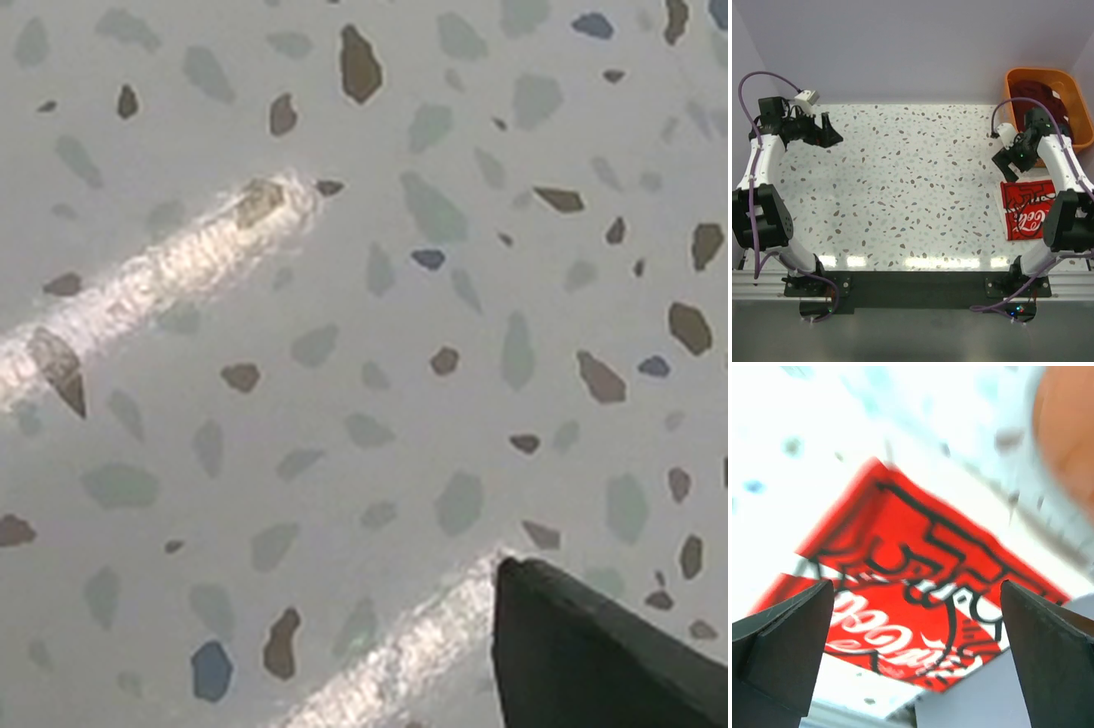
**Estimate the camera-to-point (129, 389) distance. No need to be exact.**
347 millimeters

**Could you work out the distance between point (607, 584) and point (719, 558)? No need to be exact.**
44 millimeters

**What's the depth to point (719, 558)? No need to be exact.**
424 millimeters

